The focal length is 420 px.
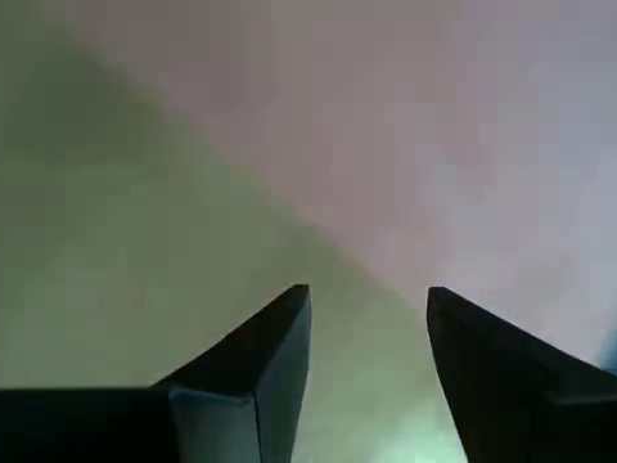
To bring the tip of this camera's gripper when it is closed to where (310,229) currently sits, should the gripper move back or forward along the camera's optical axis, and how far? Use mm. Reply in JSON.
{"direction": "forward", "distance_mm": 24}

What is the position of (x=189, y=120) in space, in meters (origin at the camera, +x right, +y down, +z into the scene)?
(-0.031, -0.029, 0.111)

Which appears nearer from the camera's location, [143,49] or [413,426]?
[143,49]

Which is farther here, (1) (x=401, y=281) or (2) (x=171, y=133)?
(1) (x=401, y=281)

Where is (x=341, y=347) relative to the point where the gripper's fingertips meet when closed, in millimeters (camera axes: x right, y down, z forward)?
(-5, 23, 40)

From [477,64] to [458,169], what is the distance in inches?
1.44

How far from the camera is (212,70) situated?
11.0cm

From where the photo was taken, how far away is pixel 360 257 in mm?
142

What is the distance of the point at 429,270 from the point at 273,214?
67mm

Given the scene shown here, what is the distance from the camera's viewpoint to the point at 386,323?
0.504 ft

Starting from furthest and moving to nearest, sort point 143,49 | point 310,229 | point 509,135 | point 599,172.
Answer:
1. point 599,172
2. point 509,135
3. point 310,229
4. point 143,49

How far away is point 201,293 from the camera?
0.123 m

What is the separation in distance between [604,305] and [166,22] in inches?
9.32

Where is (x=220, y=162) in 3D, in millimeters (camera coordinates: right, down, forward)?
(-24, -19, 117)

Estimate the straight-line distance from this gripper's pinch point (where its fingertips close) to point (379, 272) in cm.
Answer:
4.0

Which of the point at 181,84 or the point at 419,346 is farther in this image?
the point at 419,346

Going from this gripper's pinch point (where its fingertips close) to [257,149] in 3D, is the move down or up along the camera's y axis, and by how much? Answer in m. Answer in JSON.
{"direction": "up", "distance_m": 0.041}

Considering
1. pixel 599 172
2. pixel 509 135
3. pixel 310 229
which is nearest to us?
pixel 310 229

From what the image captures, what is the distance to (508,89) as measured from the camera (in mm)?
150

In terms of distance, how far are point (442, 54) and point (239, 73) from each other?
0.227 feet

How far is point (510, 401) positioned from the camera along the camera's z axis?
0.212 ft

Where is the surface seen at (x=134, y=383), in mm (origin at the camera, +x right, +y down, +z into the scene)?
(-50, 44, 122)

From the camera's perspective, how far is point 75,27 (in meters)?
0.097

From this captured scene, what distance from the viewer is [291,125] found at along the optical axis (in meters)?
0.122

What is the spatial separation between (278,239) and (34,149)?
66mm

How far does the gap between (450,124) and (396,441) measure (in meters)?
0.129

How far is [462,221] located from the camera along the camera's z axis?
6.16 inches
